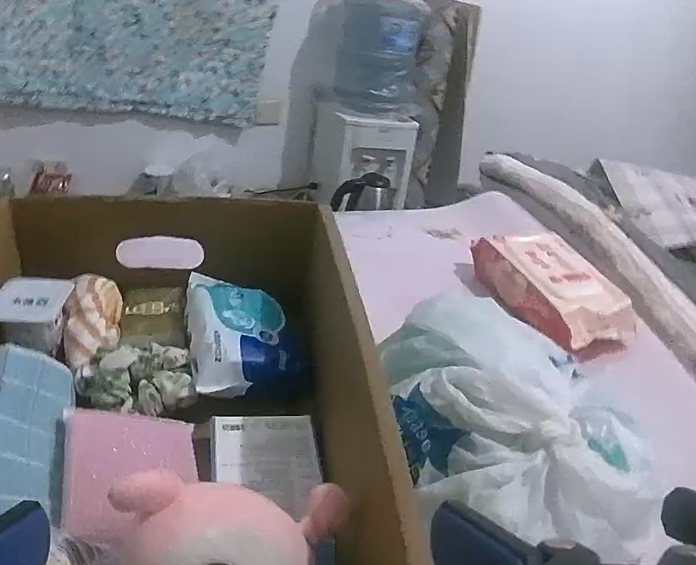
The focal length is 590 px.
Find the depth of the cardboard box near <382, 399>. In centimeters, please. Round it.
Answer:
30 centimeters
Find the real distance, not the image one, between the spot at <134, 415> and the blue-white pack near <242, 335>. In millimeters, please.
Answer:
103 millimeters
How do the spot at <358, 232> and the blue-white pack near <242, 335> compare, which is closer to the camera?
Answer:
the blue-white pack near <242, 335>
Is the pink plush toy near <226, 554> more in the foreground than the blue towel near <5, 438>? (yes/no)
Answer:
yes
